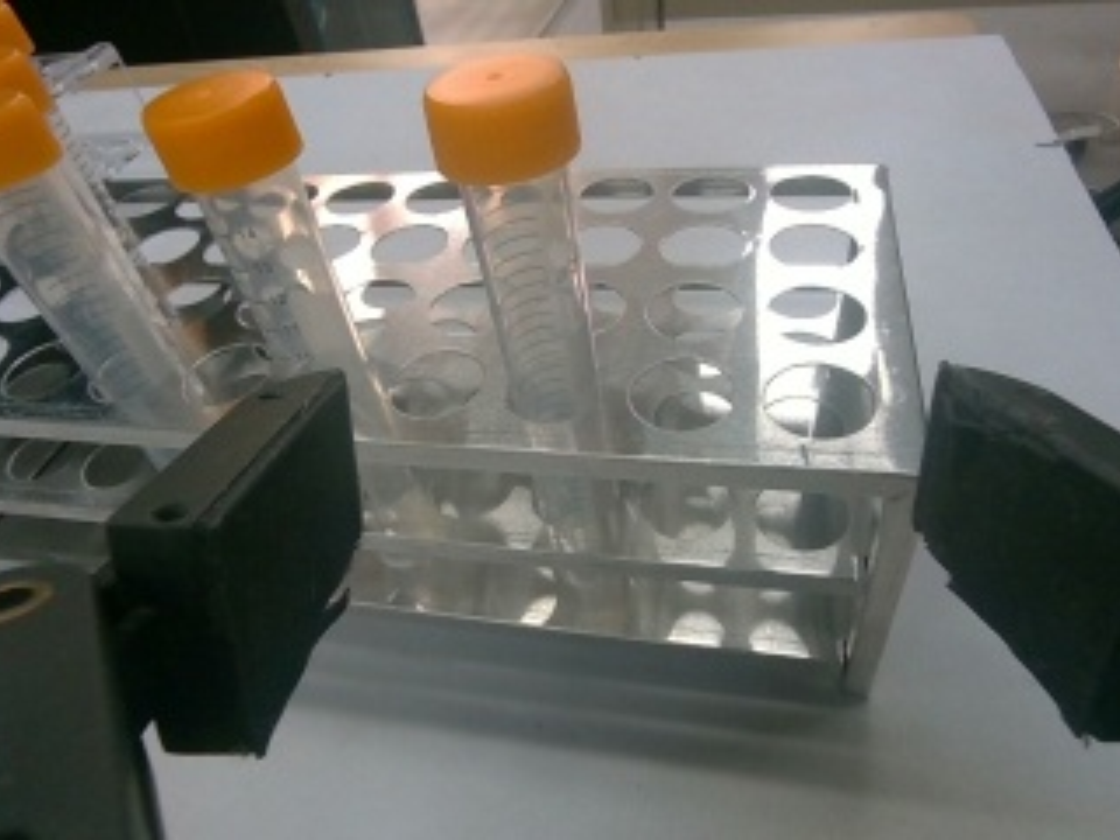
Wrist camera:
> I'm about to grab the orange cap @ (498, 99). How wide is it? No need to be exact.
20 millimeters
